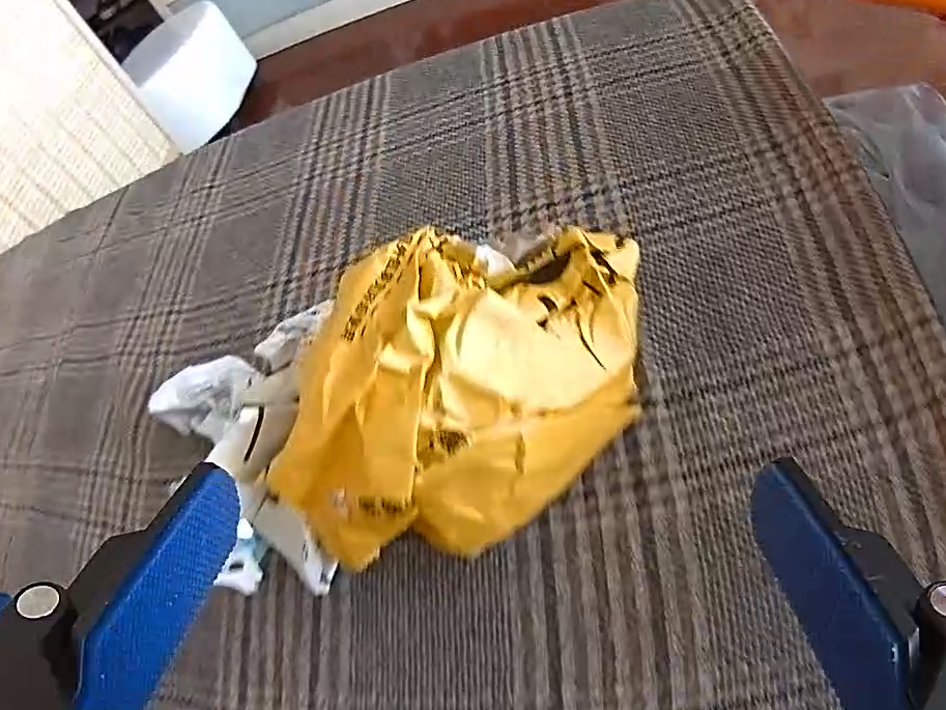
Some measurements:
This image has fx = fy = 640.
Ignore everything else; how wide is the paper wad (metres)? 0.100 m.
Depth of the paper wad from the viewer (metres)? 0.156 m.
